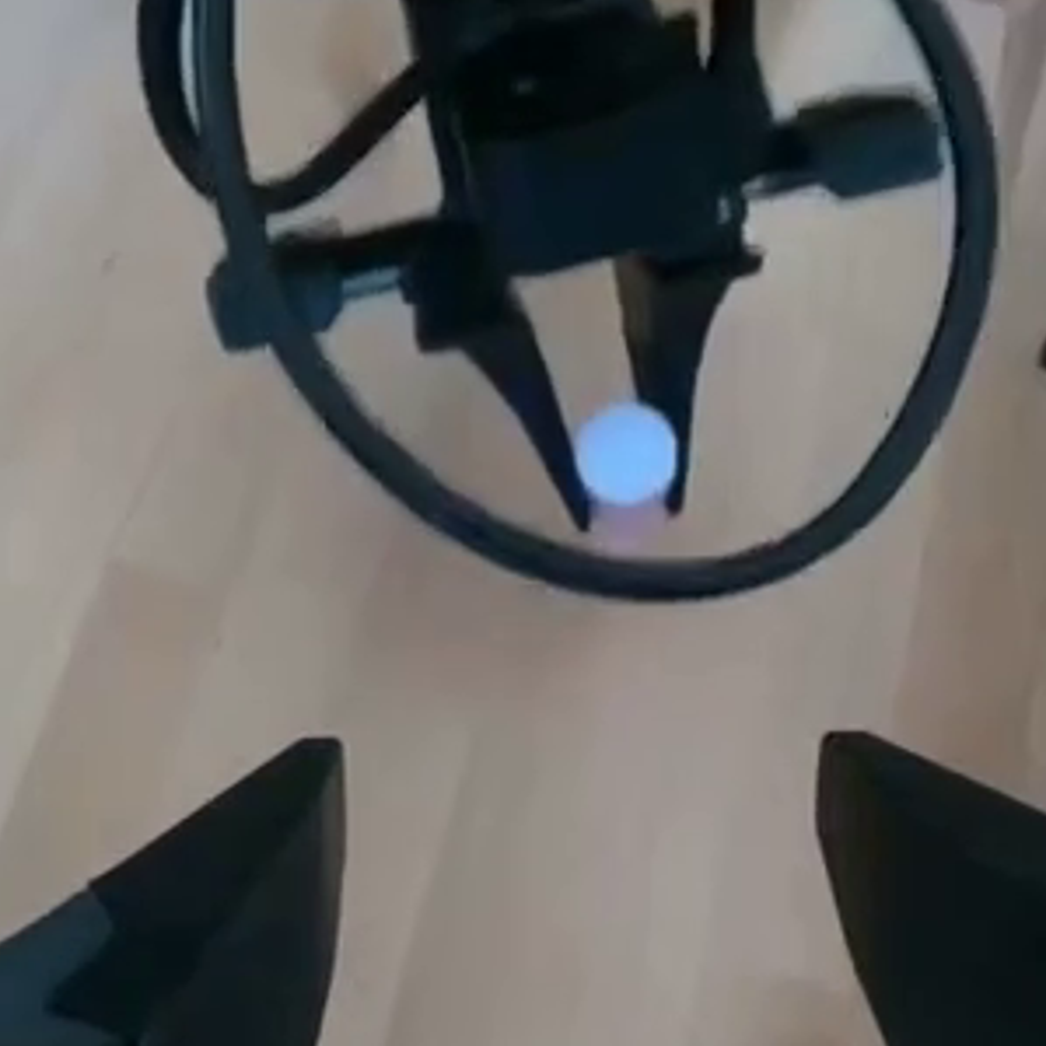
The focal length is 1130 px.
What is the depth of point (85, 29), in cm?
47.8
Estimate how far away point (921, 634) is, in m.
0.41
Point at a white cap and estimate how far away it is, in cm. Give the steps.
Pixel: (624, 442)
Edge pixels: (626, 404), (626, 505)
Span in pixels = 505 - 404 = 101 px
Actual span: about 2.8 cm
Depth = focal length * actual span / span in pixels = 1130 * 2.8 / 101 = 31.3 cm
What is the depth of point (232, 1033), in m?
0.07
